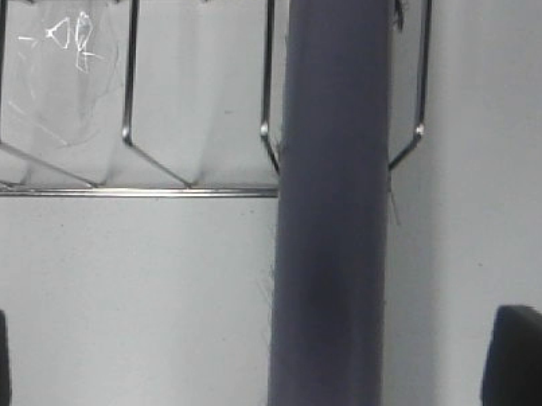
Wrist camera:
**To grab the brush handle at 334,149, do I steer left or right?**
right

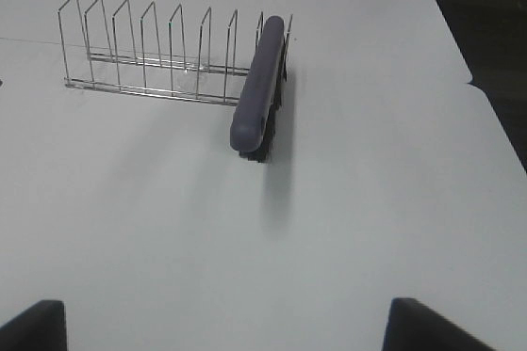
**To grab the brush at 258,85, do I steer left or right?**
right

